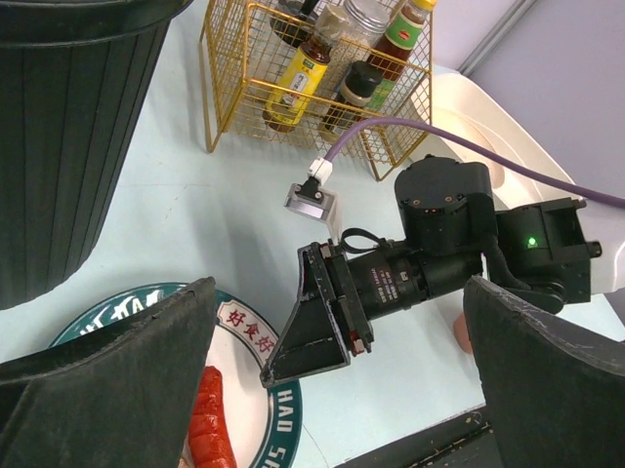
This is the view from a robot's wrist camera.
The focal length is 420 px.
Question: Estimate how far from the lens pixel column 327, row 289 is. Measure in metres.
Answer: Its depth is about 0.330 metres.

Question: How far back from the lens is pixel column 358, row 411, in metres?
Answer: Roughly 0.408 metres.

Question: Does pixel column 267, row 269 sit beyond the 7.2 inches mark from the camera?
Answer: Yes

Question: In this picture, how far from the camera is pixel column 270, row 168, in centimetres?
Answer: 53.4 centimetres from the camera.

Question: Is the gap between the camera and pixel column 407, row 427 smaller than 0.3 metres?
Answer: No

